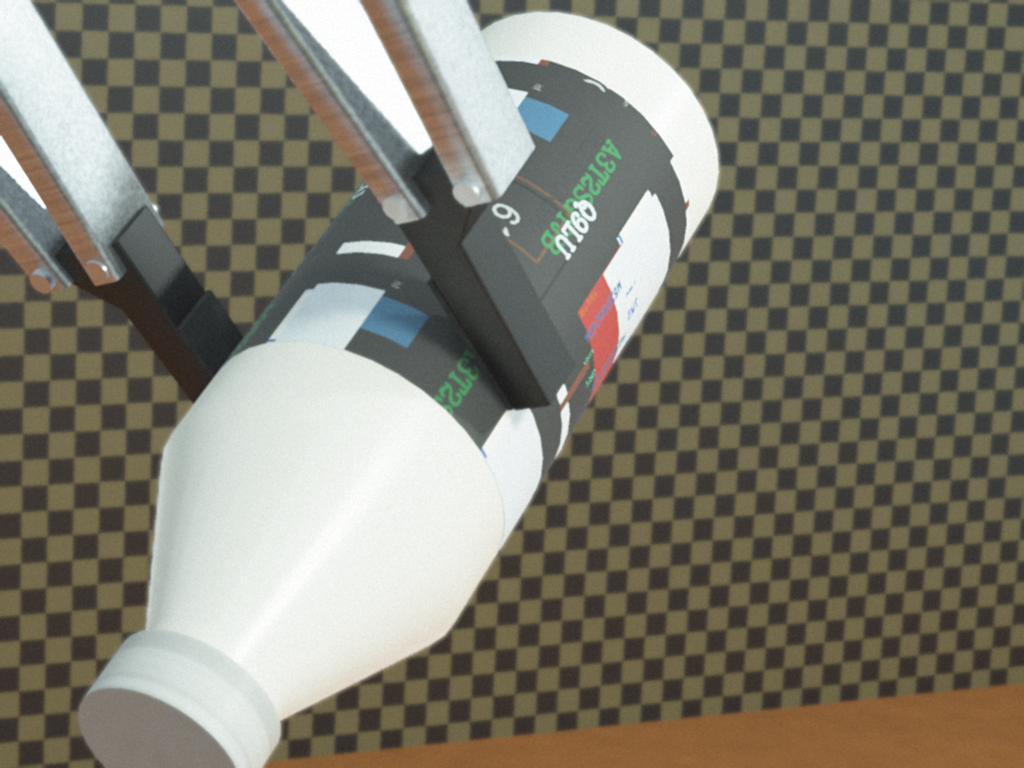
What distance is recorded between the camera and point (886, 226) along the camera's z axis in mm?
3708

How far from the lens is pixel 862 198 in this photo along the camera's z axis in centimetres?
368.2

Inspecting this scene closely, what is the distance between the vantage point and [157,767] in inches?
16.84

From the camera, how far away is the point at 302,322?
1.495ft

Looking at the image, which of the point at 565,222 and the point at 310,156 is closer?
the point at 565,222

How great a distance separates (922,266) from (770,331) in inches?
10.12

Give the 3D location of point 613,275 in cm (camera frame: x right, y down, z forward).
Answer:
(1.9, -2.0, 48.6)

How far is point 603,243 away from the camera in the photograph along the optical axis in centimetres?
48.5

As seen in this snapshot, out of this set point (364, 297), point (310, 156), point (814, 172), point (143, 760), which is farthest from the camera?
point (814, 172)

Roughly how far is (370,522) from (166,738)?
48 mm

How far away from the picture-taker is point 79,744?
333.5cm

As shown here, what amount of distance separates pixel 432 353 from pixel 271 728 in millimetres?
70

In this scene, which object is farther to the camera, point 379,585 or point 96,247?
point 96,247

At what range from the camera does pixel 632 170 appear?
1.625 feet

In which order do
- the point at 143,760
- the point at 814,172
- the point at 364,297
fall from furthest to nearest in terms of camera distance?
the point at 814,172
the point at 364,297
the point at 143,760

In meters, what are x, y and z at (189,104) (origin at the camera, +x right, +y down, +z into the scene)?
(-0.393, -0.341, 3.240)

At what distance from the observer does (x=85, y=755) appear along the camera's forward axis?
334.1cm

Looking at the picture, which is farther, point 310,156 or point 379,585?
point 310,156

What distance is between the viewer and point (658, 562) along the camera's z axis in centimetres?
365.1

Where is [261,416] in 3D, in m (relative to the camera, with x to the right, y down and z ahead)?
(-0.041, 0.005, 0.439)

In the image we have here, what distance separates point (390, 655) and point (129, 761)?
0.05 meters

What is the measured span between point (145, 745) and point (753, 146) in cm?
321.3

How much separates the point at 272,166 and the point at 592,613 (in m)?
0.78
